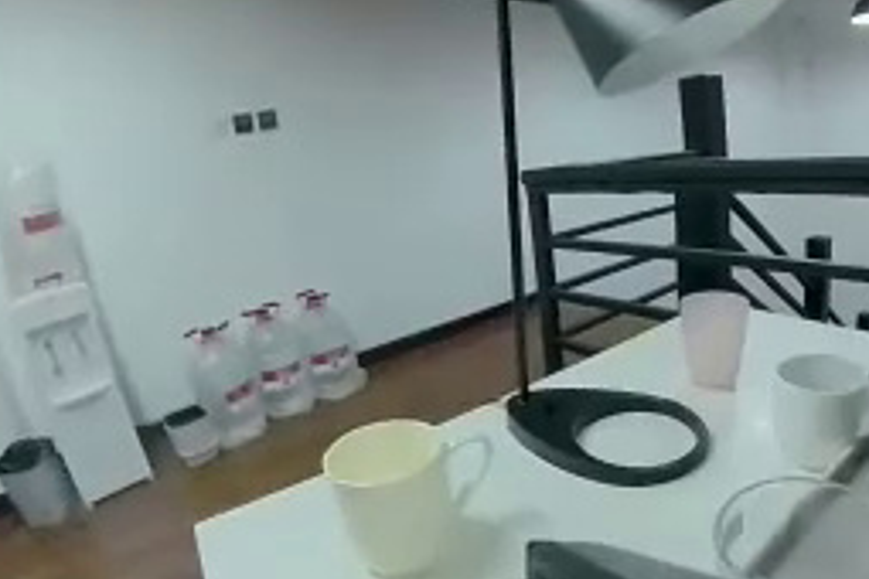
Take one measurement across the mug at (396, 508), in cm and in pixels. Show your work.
Real size: about 11.6 cm
Endpoints: (382, 575), (416, 422)
Size in pixels = sqrt((416 - 382)^2 + (575 - 422)^2) = 157 px
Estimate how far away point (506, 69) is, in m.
0.436
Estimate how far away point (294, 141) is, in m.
2.258
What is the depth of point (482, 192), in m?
2.886
